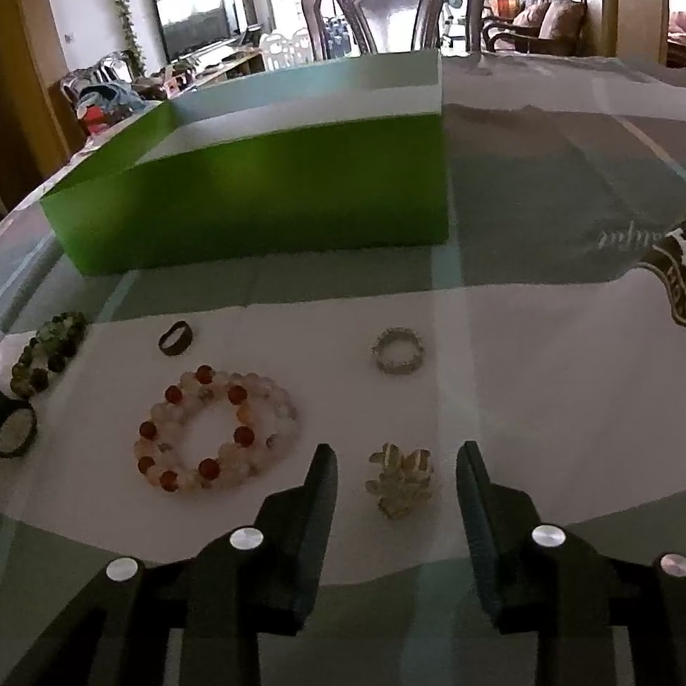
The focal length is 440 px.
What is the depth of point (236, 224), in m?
0.227
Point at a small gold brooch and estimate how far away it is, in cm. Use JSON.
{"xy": [403, 480], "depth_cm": 13.8}
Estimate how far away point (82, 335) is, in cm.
21.9
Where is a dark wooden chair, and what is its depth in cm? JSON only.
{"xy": [392, 8], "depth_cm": 81.5}
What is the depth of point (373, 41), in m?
0.883
